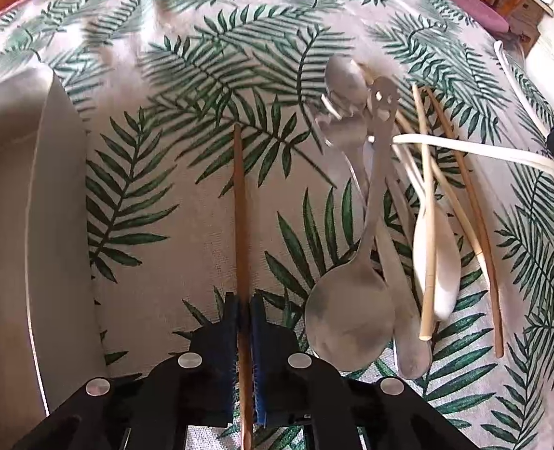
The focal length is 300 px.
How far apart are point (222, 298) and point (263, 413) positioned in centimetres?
6.9

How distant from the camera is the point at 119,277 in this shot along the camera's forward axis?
0.421ft

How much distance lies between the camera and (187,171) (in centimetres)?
15.4

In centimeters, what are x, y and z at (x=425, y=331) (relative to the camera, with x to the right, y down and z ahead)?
(6.2, 4.3, 10.6)

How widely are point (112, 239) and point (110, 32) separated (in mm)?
217

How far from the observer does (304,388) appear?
0.074 m

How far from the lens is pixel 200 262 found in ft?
0.447

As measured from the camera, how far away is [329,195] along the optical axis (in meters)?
0.158

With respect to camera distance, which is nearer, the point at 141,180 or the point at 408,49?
the point at 141,180

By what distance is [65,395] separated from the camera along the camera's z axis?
6.9cm

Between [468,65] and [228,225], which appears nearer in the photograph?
[228,225]

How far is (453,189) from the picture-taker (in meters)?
0.172

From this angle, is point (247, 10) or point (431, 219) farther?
point (247, 10)

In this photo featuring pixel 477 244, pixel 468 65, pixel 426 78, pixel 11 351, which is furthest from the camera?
pixel 468 65

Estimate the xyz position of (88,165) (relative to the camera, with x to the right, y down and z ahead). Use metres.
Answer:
(-0.112, -0.036, 0.149)

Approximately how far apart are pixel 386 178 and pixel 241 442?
15.7 centimetres

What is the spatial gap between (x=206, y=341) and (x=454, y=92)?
275 mm

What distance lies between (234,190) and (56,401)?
0.413 feet

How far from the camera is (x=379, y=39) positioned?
23.1cm

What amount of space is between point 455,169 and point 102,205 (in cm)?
22.6

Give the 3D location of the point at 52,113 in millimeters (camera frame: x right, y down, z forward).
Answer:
(-108, -56, 107)

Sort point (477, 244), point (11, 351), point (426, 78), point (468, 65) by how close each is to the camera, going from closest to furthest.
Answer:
point (11, 351) → point (477, 244) → point (426, 78) → point (468, 65)

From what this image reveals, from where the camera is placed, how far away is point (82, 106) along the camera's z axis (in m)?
0.166
